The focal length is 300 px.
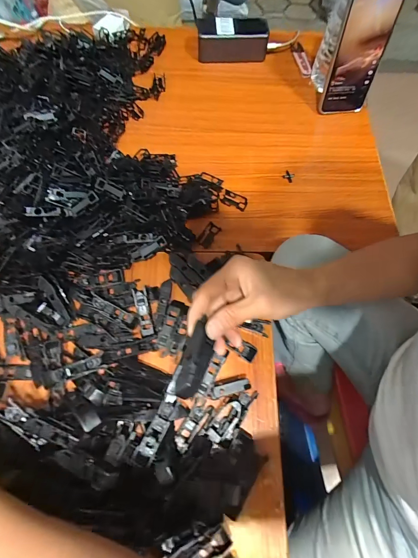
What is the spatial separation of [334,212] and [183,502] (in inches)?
16.16

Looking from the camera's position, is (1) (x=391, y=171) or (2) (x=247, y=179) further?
(1) (x=391, y=171)

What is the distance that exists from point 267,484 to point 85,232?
0.36 meters

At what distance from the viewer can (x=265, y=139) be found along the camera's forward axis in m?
0.49

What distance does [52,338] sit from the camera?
1.214 ft

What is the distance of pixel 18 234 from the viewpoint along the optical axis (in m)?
0.40

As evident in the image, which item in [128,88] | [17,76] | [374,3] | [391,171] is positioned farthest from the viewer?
[391,171]

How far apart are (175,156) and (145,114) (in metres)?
0.10

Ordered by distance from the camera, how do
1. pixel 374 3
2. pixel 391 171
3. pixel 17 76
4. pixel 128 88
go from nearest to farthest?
pixel 374 3, pixel 17 76, pixel 128 88, pixel 391 171

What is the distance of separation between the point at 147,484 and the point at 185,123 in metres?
0.50

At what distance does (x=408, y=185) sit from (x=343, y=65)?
0.44 metres

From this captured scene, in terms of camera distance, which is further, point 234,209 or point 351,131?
point 351,131

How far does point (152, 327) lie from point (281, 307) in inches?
7.18

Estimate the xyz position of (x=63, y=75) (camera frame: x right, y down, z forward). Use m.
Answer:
(-0.219, -0.307, 0.440)

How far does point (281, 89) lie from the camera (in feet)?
1.72

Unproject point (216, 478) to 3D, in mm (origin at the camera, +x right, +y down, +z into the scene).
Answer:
(9, 207, 324)

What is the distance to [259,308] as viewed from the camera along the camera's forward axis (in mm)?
255

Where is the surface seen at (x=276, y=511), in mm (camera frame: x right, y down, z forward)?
(72, 246, 329)

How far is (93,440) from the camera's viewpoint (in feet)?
1.07

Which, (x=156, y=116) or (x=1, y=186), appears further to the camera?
(x=156, y=116)

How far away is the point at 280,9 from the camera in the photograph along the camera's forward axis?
154.8cm

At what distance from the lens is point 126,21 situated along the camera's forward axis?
1.836ft

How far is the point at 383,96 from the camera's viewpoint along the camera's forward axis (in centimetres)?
126.6
